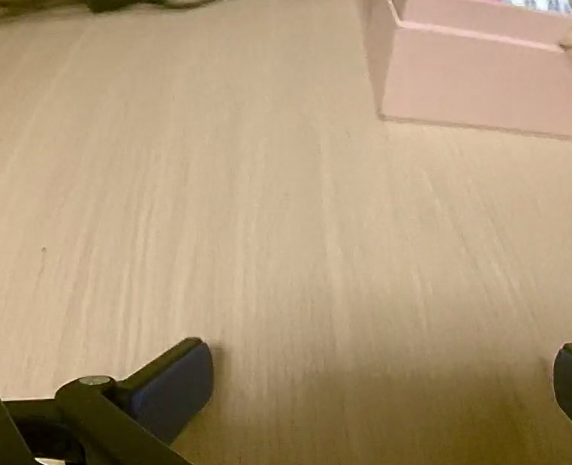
Measured in 3D, the distance from the spot at pixel [368, 211] to the spot at pixel [116, 438] is 6 inches.
Measured in 3D, the distance from the spot at pixel [303, 394] to the spot at pixel [101, 208] is 4 inches.
Measured in 3D, the distance from the spot at pixel [158, 254] to the spot at pixel [314, 392] is 3 inches.
Comparing the spot at pixel [300, 359] with the spot at pixel [368, 211], the nearer to the camera is the spot at pixel [300, 359].
The camera is separated from the spot at pixel [303, 394] by 6 inches.
